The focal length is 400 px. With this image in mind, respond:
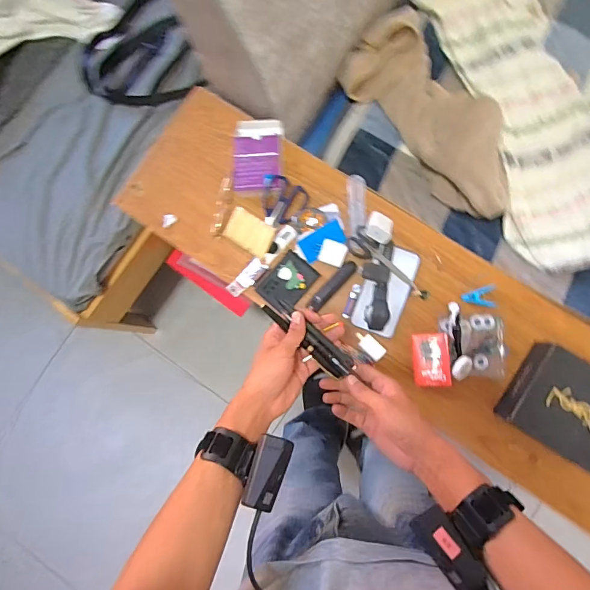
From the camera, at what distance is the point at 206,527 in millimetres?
372

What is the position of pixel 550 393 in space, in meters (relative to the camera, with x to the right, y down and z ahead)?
(0.406, 0.156, 0.633)

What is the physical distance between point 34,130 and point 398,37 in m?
0.93

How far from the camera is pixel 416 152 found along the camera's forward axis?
0.92 m

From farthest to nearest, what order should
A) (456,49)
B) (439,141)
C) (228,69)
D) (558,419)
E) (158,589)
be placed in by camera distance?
(456,49) > (439,141) > (228,69) > (558,419) > (158,589)

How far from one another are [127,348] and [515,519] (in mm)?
1394

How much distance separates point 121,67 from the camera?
99.7 cm

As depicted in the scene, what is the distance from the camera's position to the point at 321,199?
773 millimetres

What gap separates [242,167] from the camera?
30.07 inches

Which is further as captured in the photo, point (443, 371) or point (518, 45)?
point (518, 45)

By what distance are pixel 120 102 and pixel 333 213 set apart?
2.140 feet

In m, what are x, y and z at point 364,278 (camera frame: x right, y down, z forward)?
(0.128, -0.030, 0.732)

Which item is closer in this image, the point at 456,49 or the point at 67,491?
the point at 456,49

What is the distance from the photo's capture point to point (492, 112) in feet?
2.68

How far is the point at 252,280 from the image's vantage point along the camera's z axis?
0.76 meters

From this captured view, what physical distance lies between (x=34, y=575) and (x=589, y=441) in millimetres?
1768

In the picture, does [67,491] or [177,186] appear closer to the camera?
[177,186]

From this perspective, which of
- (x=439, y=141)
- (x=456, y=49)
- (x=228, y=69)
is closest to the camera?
(x=228, y=69)

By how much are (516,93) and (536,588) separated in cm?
97.4

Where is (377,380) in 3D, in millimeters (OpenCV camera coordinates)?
(102, 105, 491)

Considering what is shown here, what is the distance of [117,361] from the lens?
4.897 feet

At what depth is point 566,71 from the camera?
0.95m

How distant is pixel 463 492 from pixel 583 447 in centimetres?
37.3
